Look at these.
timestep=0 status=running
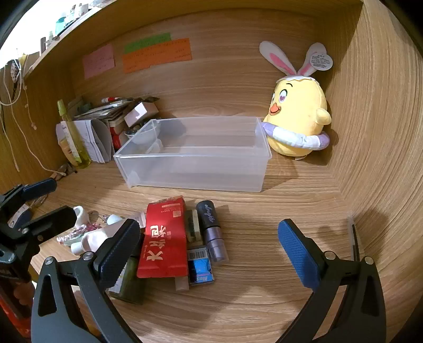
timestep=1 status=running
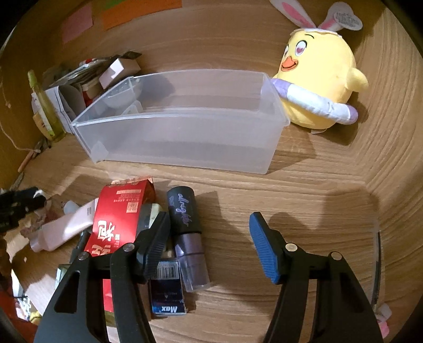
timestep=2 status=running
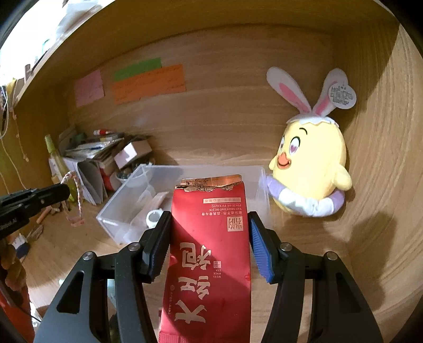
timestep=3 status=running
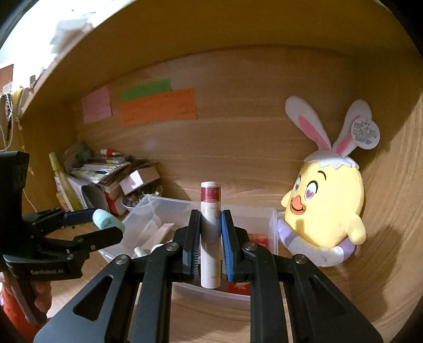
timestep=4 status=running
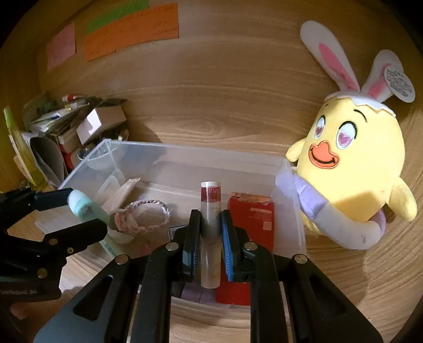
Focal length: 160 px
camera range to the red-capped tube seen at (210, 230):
111 millimetres
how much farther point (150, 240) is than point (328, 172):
47 millimetres
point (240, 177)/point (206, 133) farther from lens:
point (206, 133)
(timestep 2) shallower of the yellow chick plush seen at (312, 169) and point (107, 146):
the yellow chick plush seen at (312, 169)
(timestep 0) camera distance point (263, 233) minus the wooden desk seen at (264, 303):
74 millimetres
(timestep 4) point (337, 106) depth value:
120 millimetres
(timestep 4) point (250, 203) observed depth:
185 millimetres
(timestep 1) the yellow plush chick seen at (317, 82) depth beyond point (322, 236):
21 millimetres
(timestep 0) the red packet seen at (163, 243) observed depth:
175 millimetres
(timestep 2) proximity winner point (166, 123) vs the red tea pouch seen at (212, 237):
the red tea pouch seen at (212, 237)
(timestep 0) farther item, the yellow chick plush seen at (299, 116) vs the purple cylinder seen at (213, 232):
the yellow chick plush
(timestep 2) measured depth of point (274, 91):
277 millimetres
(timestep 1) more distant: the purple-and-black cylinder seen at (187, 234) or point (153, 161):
point (153, 161)
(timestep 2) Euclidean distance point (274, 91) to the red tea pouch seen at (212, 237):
304 millimetres
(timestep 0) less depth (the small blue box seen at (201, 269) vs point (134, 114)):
the small blue box seen at (201, 269)
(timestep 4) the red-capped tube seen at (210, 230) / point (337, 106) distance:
174 millimetres
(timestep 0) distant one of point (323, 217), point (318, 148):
point (318, 148)
